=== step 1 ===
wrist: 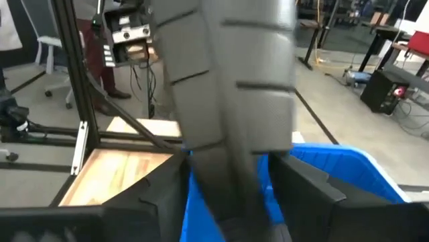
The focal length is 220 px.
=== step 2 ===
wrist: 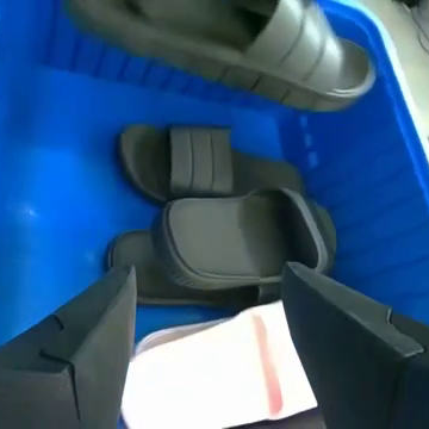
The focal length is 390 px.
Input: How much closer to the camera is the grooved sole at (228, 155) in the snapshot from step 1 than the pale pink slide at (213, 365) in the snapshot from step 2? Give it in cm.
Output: 26.5 cm
